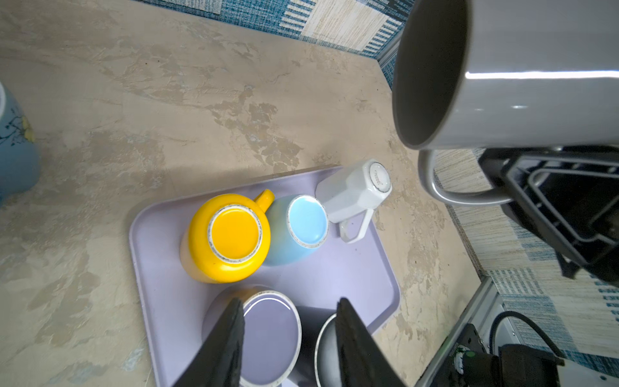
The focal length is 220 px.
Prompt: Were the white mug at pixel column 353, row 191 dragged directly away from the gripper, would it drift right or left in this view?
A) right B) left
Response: A

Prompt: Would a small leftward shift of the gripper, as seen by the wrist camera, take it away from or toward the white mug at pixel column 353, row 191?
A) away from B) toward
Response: A

